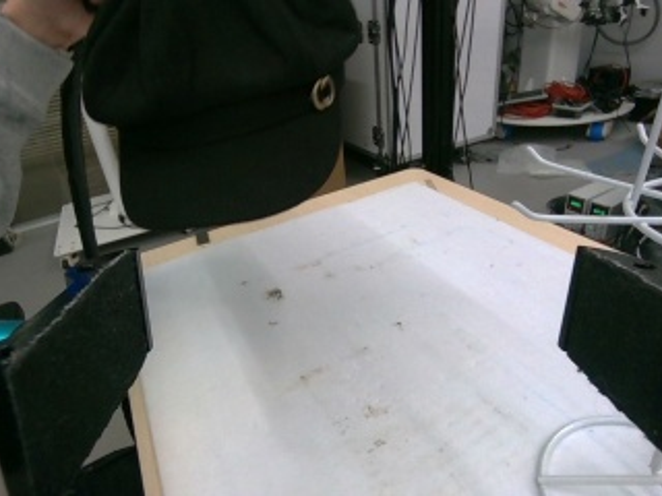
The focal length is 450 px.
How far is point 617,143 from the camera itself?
2.817 m

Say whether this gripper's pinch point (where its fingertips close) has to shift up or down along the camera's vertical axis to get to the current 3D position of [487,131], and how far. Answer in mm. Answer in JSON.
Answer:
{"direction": "up", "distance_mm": 737}

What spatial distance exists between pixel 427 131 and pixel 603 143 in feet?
5.873

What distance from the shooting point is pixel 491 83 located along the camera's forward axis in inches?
106.56

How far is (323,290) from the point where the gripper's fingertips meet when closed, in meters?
0.435

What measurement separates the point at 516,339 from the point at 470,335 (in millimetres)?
41

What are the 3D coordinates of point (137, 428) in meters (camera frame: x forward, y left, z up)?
(0.387, 0.172, -0.161)

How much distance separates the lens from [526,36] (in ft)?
10.378

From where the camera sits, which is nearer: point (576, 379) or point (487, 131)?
point (576, 379)

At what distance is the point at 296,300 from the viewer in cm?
53.4

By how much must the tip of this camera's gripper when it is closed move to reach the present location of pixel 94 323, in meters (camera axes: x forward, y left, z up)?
(-0.043, 0.040, -0.004)

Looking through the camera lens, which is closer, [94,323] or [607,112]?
[94,323]

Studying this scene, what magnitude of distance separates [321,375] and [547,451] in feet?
0.628

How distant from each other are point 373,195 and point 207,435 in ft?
1.676

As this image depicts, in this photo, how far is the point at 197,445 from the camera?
36.6 centimetres

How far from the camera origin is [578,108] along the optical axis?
2.998m

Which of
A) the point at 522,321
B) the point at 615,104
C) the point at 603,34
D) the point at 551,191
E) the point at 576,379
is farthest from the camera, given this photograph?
the point at 603,34

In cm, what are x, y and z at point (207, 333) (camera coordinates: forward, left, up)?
(49.7, 13.9, -9.7)

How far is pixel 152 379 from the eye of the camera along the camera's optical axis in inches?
17.39

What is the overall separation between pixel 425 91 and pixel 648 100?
2357 mm

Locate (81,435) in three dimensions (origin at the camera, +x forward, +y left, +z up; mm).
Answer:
(63, 36, -27)

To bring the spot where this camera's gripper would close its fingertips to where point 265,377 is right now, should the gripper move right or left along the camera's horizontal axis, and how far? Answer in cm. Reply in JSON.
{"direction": "left", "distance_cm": 6.5}

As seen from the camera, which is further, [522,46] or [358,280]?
[522,46]

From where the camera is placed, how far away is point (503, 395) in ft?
1.250

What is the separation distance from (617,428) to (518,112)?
3133 mm

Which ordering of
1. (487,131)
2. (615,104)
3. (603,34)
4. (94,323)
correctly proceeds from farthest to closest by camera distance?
(603,34), (615,104), (487,131), (94,323)

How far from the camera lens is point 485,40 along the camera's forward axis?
8.413ft
